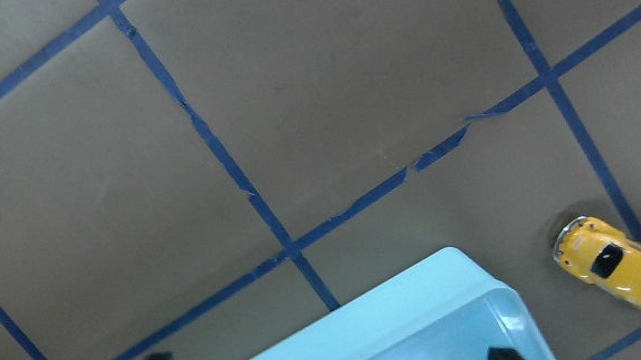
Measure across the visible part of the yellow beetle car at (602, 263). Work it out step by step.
Physical size ≈ 4.5 cm
Endpoints: (593, 283), (619, 230)
Size in pixels = sqrt((619 - 593)^2 + (283 - 230)^2) = 59 px
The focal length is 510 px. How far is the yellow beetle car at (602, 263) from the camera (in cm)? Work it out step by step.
Depth = focal length * physical size / size in pixels = 510 * 4.5 / 59 = 38.9 cm
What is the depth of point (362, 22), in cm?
38.3
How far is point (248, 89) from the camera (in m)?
0.396
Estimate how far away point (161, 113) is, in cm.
40.1
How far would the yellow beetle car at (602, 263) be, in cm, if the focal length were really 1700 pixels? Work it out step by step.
Depth = focal length * physical size / size in pixels = 1700 * 4.5 / 59 = 129.7 cm
